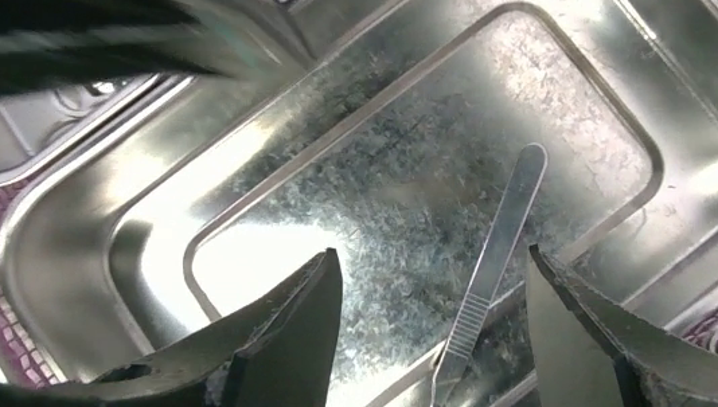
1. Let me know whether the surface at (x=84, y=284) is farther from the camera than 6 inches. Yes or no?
Yes.
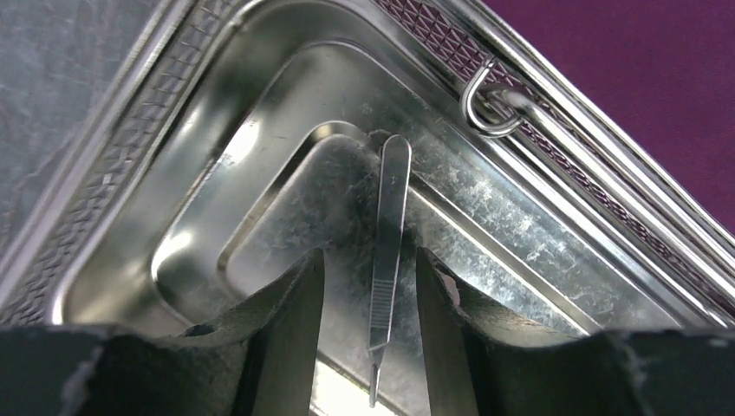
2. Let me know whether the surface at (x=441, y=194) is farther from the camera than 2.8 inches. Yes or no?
Yes.
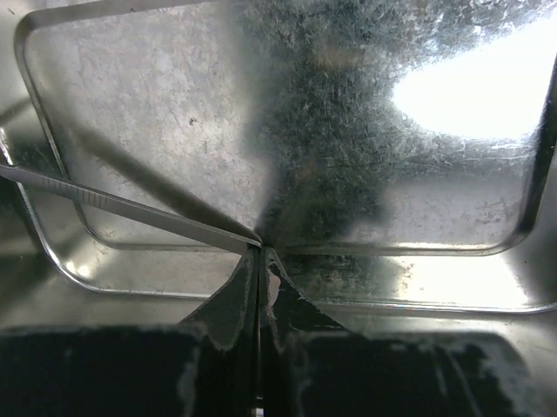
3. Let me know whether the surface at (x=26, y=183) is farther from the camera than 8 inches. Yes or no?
No.
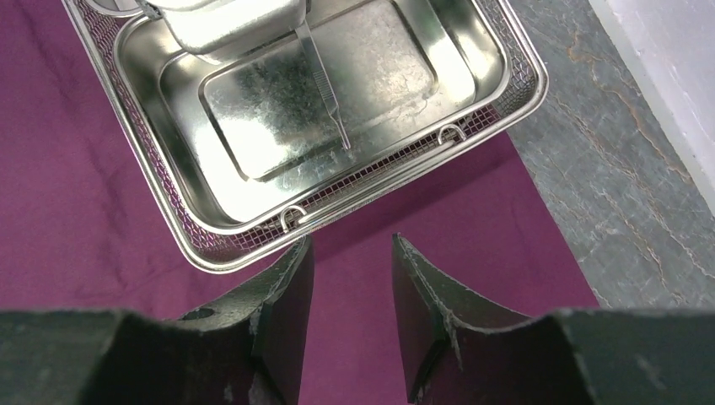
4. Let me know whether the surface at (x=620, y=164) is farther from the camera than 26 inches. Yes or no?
No.
